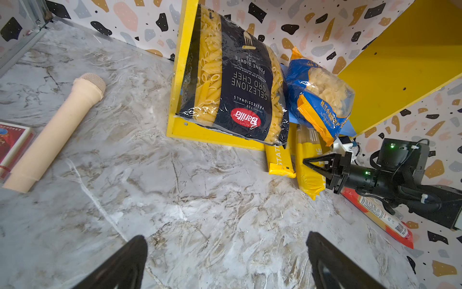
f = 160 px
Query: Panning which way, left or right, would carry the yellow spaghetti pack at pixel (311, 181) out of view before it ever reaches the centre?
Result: left
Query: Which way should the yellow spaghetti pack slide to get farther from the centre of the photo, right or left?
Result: right
